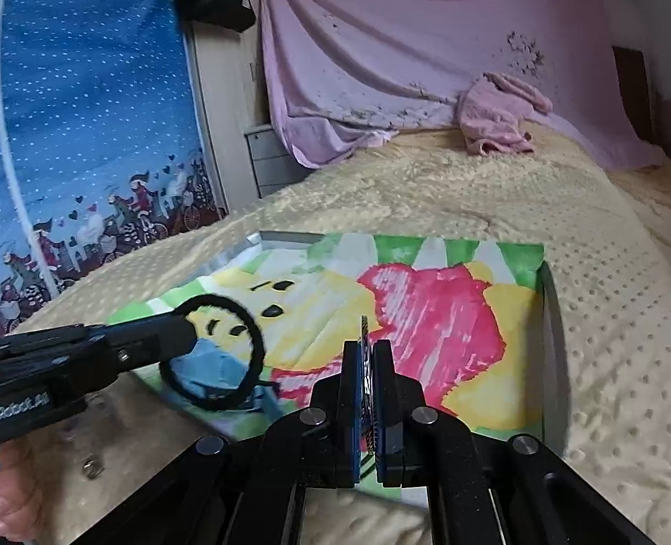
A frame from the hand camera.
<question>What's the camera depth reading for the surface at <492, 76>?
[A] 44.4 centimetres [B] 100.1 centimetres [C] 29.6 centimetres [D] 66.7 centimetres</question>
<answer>B</answer>
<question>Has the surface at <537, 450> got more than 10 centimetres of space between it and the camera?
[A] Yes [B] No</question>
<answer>B</answer>
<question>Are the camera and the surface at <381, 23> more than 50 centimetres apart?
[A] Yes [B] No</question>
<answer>A</answer>
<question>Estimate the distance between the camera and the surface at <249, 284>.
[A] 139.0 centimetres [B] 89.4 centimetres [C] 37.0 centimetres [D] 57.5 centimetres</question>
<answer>C</answer>
